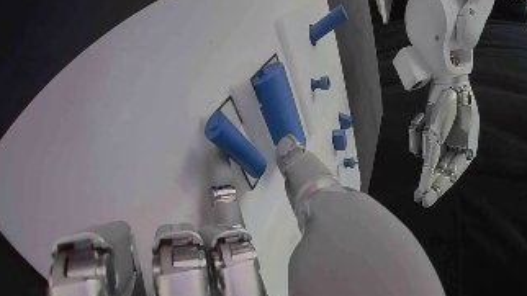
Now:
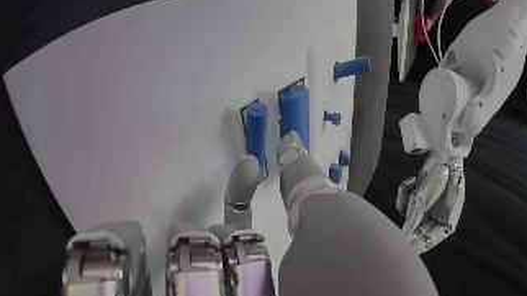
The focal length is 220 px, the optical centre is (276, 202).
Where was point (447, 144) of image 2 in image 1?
[448, 66]
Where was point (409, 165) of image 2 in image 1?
[415, 103]
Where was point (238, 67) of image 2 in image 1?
[200, 72]
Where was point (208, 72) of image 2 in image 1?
[169, 90]
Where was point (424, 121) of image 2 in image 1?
[418, 51]
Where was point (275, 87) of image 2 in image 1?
[247, 75]
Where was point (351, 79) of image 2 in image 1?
[330, 36]
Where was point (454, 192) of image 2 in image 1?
[466, 113]
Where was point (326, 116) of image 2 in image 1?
[313, 85]
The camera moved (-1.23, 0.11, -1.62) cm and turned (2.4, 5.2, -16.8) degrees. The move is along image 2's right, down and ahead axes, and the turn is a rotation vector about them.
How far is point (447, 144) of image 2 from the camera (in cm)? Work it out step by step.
Match in image 1: (448, 66)
Lens distortion: too large to triangulate
Estimated depth ≈ 26.2 cm
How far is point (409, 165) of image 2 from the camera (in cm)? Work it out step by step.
Match in image 1: (415, 103)
Lens distortion: too large to triangulate
Estimated depth ≈ 123.6 cm
